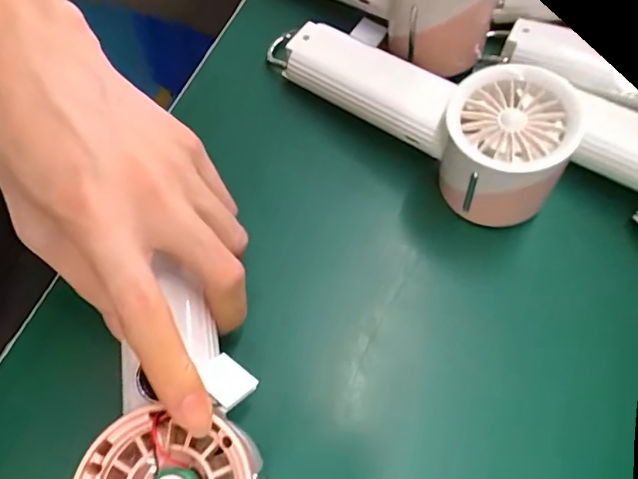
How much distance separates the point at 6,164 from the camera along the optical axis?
0.189m

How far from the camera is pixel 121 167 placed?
18.4 cm

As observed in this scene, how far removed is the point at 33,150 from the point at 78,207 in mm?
29

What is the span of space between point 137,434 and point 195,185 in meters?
0.102

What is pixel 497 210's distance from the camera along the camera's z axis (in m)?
0.256

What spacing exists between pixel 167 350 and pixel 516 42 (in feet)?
0.904

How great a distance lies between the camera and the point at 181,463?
0.184 metres

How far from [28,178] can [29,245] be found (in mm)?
40

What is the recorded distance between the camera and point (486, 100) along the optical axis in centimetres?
24.4

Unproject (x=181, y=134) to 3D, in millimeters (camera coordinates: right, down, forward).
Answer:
(-62, -48, 219)

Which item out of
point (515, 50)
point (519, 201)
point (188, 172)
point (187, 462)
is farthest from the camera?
point (515, 50)

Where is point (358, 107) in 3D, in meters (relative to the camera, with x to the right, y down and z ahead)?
(0.023, -0.077, 0.281)

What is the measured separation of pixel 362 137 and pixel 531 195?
108 millimetres

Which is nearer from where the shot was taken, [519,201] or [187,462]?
[187,462]

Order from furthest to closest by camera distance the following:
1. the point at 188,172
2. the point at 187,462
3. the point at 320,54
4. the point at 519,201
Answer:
the point at 320,54 → the point at 519,201 → the point at 188,172 → the point at 187,462

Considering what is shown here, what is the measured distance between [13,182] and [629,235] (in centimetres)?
31.4

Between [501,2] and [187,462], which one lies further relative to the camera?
[501,2]

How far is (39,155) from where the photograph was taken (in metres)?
0.181

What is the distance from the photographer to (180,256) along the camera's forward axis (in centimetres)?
19.6

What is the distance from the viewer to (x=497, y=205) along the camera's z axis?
0.252 meters

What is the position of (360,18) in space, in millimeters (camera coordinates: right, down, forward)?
(29, -155, 338)

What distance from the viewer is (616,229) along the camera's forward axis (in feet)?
0.910

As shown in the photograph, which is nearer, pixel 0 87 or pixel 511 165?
pixel 0 87
